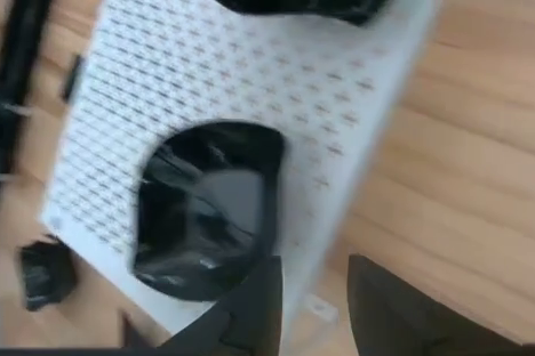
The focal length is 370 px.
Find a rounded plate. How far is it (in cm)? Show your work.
Location: (206, 211)
Opposite edges: (199, 302), (216, 122)
Span in the image = √((216 − 199)² + (302 − 122)²) = 181 px
Real span ≈ 8.6 cm
Distance = focal length × real span ÷ span in the image = 370 × 8.6 ÷ 181 = 17.6 cm
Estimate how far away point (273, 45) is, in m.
0.188
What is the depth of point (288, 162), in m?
0.183
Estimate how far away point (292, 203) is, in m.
0.182
